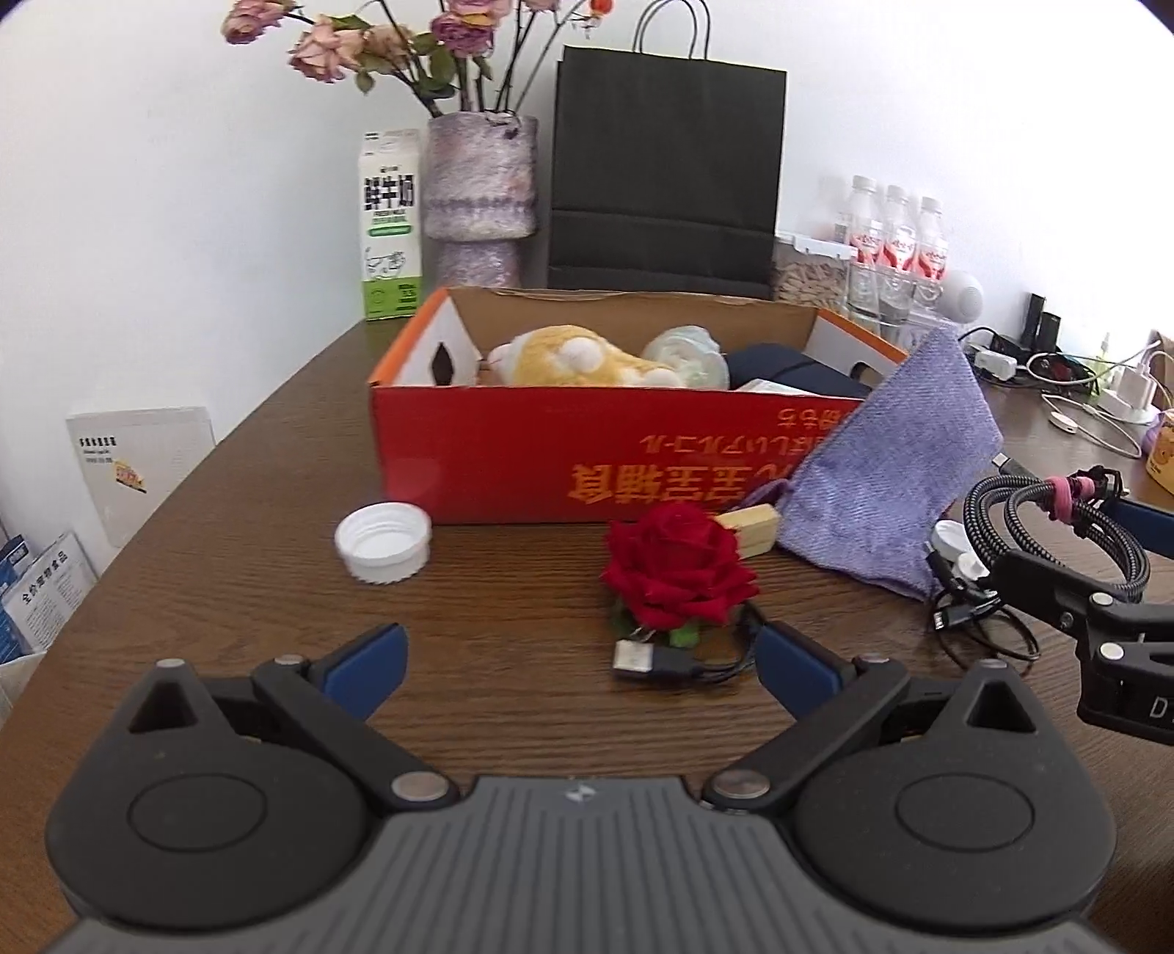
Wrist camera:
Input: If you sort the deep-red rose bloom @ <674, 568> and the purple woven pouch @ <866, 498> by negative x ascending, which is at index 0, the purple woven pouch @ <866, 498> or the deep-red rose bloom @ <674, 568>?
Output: The purple woven pouch.
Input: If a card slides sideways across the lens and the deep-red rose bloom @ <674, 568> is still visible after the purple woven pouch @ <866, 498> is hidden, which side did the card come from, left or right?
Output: Right.
